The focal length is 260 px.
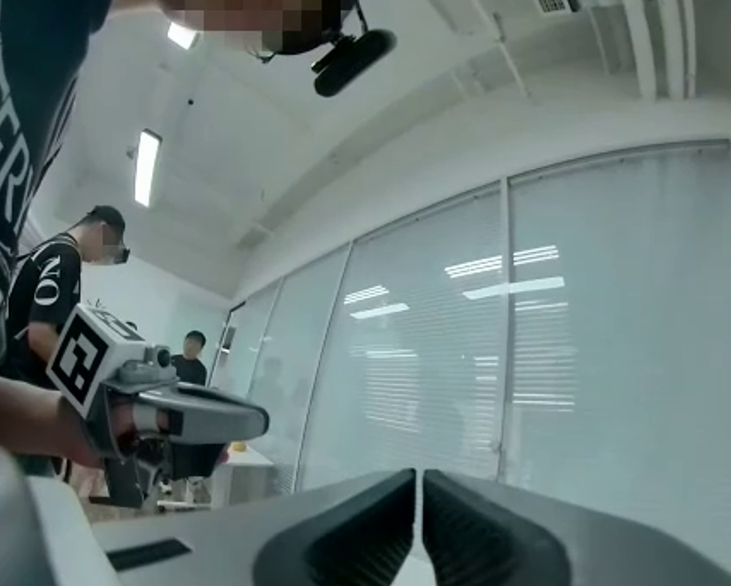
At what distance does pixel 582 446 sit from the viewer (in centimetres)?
45.5

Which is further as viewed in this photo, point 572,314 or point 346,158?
point 346,158

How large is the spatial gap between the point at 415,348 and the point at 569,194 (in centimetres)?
93.4

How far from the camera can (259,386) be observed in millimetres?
2066

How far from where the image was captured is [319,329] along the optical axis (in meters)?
1.699

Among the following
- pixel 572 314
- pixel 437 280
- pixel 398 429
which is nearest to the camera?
pixel 572 314

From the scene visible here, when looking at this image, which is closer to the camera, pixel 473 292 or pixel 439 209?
pixel 473 292

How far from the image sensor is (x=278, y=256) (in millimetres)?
3232

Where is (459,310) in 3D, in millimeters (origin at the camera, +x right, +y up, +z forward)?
(371, -65, 977)

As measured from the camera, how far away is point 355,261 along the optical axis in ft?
5.804

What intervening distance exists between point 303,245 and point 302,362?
4.517ft

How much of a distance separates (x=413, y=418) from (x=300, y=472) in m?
0.829

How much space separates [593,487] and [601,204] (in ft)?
3.248

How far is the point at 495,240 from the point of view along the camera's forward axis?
101.3cm

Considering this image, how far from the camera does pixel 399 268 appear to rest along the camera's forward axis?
1.384 metres

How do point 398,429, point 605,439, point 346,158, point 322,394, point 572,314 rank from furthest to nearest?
point 346,158
point 322,394
point 398,429
point 572,314
point 605,439

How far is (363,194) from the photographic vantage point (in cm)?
222.9

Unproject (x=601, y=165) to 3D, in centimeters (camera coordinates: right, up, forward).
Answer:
(96.3, 61.1, 79.9)

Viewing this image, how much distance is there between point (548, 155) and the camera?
103.0cm

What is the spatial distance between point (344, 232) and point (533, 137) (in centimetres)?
146.2

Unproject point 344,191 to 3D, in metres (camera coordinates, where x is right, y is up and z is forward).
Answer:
(-0.222, 1.013, 2.603)

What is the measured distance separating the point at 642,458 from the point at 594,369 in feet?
0.938

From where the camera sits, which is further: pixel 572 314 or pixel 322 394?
pixel 322 394
